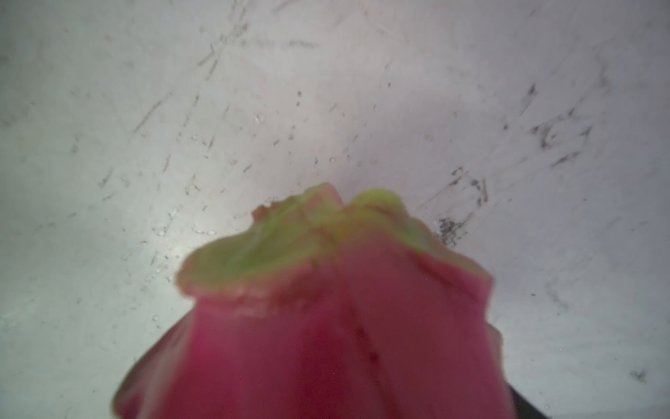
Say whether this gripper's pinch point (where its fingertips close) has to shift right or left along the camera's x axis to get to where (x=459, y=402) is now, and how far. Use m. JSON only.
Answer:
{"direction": "right", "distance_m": 0.029}

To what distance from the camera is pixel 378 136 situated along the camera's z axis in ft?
0.34

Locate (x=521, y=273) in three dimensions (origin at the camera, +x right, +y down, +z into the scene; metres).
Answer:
(0.100, 0.035, 0.123)

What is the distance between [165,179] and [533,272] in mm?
184

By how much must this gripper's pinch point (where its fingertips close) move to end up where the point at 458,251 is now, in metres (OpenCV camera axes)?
(0.065, -0.028, 0.023)

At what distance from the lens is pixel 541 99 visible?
10.6 cm

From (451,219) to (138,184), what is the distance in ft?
0.47

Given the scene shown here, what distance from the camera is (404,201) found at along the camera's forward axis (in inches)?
4.36

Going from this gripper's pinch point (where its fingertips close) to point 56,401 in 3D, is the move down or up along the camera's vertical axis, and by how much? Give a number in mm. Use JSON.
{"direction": "down", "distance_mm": 44}

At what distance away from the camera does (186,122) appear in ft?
0.32

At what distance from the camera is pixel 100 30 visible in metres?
0.09

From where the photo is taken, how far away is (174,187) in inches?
4.04

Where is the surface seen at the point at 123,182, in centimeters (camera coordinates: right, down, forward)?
(-8.9, -0.8, 10.1)

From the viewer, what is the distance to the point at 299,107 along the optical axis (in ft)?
0.33

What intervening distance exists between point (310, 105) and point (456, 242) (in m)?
0.09

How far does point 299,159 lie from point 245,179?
1.00 inches

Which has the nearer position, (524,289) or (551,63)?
(551,63)

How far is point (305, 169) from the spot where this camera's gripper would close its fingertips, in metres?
0.07

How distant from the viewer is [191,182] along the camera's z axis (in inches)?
4.04

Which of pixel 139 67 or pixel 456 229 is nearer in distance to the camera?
pixel 139 67

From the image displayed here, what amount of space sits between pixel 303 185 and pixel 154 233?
0.229 feet

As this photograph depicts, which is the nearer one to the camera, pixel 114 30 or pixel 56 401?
pixel 114 30

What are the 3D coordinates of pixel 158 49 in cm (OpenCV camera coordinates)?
(-6.8, -5.6, 9.2)

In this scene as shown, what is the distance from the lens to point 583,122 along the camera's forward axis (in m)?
0.11
